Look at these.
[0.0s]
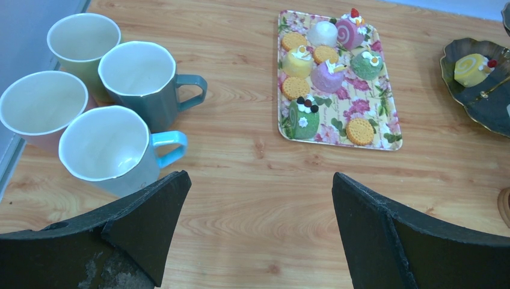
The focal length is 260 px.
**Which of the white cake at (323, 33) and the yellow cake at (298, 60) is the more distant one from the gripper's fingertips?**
the white cake

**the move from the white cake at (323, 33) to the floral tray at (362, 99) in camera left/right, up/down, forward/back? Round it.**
right by 7 cm, down by 13 cm and back by 2 cm

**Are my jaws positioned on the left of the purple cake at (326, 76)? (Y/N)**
Y

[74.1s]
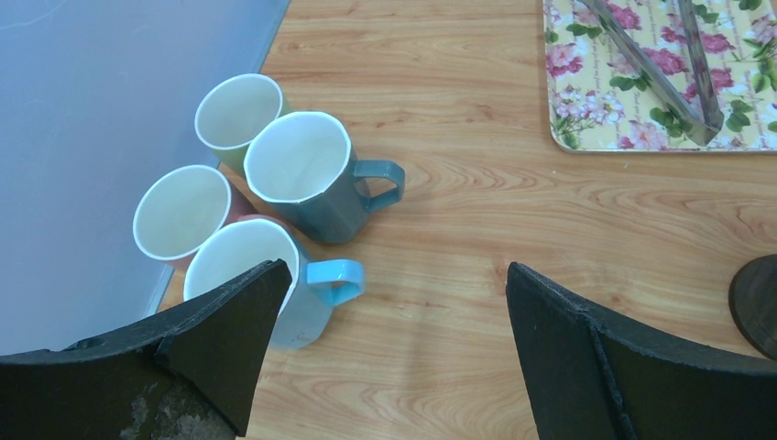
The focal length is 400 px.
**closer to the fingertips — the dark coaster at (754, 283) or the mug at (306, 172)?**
the mug

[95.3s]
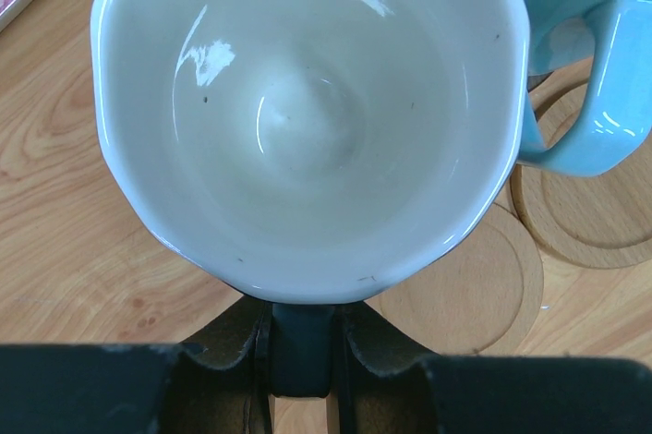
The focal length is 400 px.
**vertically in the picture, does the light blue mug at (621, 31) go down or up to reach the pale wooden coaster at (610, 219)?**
down

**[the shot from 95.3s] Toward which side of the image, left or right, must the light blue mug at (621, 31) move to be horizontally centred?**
left

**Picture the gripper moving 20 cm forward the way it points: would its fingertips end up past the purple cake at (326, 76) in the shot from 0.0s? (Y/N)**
N

